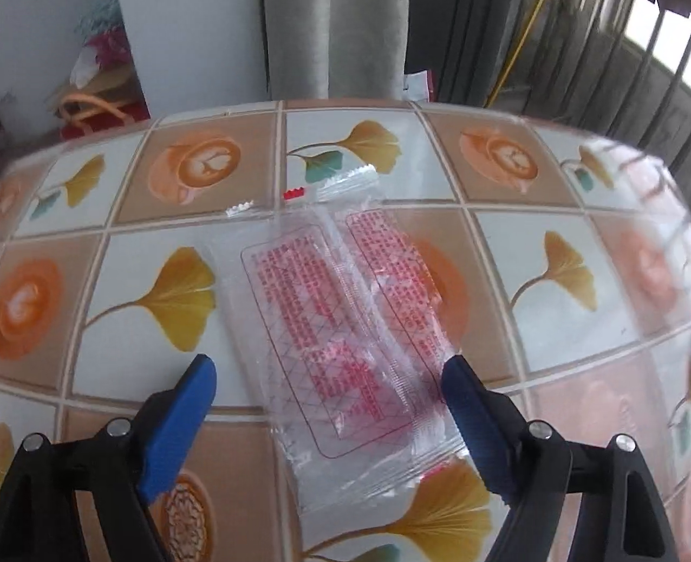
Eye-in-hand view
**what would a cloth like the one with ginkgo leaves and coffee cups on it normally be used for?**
covering a table

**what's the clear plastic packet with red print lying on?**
a table with a patterned cover

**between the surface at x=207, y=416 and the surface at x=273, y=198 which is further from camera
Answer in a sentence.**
In terms of distance to the camera, between the surface at x=207, y=416 and the surface at x=273, y=198 the larger belongs to the surface at x=273, y=198.

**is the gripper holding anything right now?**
no, it doesn't seem to be gripping anything

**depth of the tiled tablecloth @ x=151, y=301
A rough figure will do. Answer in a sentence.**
The tiled tablecloth @ x=151, y=301 appears at a camera distance of 13cm.

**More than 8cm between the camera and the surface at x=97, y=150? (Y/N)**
Y.

